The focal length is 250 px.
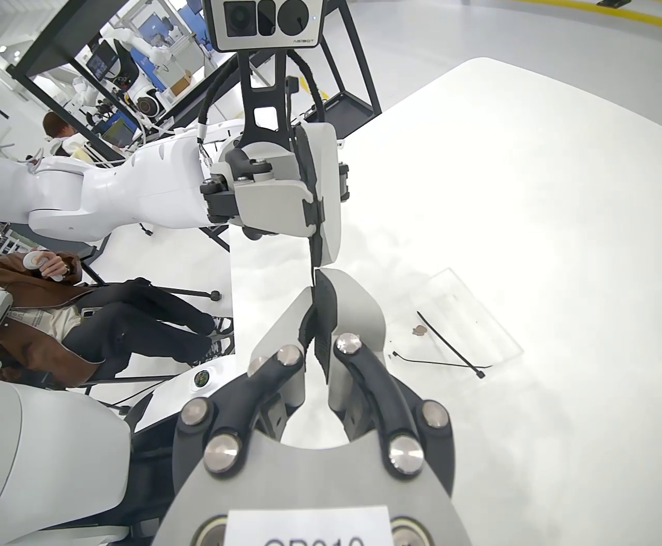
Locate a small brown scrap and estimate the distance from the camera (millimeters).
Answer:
(418, 331), 255 millimeters

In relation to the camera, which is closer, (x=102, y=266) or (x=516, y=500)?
(x=516, y=500)

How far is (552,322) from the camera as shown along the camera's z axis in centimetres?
20.6

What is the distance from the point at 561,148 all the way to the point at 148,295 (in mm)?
1033

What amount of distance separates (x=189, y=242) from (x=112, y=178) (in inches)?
51.40

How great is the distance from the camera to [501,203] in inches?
10.96

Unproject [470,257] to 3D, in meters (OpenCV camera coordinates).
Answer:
(0.159, -0.014, 0.266)

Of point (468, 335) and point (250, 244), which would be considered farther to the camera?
point (250, 244)

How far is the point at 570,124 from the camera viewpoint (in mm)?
285

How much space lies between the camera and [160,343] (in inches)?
31.46

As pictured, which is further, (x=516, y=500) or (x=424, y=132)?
(x=424, y=132)

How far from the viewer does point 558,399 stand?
0.592ft

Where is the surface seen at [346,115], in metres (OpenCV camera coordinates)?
(0.082, -0.549, 0.867)

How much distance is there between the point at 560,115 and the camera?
0.298 metres

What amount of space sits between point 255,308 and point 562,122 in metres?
0.488

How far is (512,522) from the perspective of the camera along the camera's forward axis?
15.9 cm

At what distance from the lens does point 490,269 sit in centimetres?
25.1

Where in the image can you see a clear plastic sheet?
(467, 305)

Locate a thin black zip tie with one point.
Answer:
[314,277]

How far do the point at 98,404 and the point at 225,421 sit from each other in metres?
0.535
